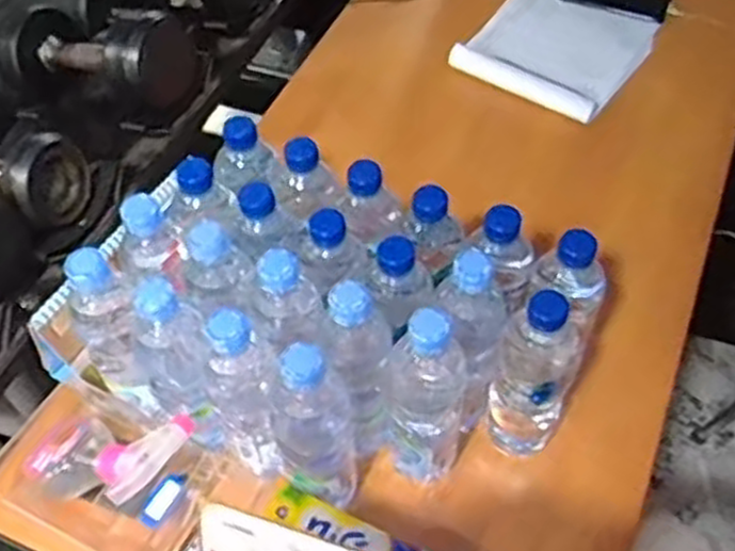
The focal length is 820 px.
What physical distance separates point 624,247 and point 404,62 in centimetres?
43.1

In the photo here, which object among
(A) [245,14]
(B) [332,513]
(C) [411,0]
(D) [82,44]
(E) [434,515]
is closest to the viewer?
(B) [332,513]

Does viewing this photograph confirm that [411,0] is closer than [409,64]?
No

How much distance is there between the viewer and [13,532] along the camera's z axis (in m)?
0.79

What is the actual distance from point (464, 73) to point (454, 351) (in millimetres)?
614

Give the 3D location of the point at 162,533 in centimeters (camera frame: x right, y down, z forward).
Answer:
(-19.6, 24.7, 79.0)

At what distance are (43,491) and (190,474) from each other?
13.7 cm

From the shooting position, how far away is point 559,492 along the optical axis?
806 mm

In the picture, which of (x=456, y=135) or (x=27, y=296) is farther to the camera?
(x=456, y=135)

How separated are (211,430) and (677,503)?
1233 millimetres

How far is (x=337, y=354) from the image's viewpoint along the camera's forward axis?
0.70m

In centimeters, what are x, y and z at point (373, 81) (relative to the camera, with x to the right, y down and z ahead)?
(1.0, -28.3, 119.6)

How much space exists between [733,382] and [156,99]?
140.5cm

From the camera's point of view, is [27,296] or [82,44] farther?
[82,44]

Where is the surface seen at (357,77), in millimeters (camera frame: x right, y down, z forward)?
(-14, -291, 1201)

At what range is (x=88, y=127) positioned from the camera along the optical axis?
1147mm

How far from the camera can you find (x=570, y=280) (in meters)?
0.73

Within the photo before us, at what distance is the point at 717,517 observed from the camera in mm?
1653

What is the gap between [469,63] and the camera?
3.864 feet

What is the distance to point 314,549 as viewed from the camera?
576mm

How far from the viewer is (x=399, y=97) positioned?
1.18 meters

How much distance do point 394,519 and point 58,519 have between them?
1.038 feet

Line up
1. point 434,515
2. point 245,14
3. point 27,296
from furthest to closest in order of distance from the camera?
point 245,14, point 27,296, point 434,515
